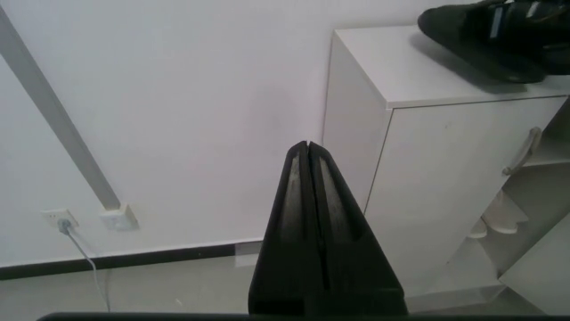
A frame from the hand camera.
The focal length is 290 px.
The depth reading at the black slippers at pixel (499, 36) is 0.375 m.
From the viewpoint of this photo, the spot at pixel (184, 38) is 0.541 m away.
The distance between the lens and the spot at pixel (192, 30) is 0.533 m.
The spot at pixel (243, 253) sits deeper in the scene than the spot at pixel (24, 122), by 0.418 m.
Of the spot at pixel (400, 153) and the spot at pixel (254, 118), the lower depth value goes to the spot at pixel (400, 153).
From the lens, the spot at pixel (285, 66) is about 0.600 m away.
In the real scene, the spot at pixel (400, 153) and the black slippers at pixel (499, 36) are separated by 0.194 m, point to point.
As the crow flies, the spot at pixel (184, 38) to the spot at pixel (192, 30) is 0.022 m.
